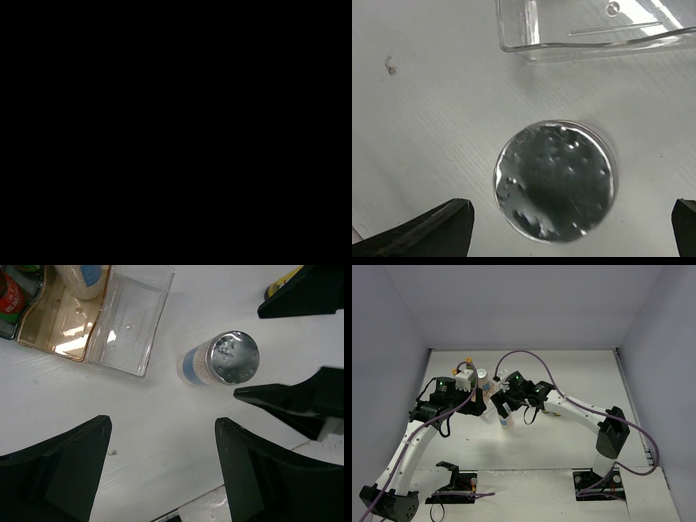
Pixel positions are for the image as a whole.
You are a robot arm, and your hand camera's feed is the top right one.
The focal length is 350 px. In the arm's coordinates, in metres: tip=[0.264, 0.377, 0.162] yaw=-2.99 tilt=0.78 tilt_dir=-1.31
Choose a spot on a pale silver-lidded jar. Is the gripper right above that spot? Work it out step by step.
Pale silver-lidded jar: at (553, 180)
Where the gripper would land: (573, 202)
Gap right in the image: about -0.009 m
Gap up in the image: about 0.009 m
Image right, in the arm's axes = (cos(yaw), sin(yaw)) = (cos(-2.99), sin(-2.99)) = (-0.989, -0.151)
Image up, in the arm's axes = (-sin(yaw), cos(yaw)) = (0.151, -0.989)
Move = gap right * image right + gap up * image up = -0.009 * (-0.989, -0.151) + 0.009 * (0.151, -0.989) = (0.010, -0.008) m
New position = tip + move = (0.264, 0.377) + (0.010, -0.008) = (0.274, 0.369) m
Length of the move = sqrt(0.010^2 + (-0.008)^2) = 0.013 m
Lined up (within 0.02 m)? 0.013 < 0.02, so yes
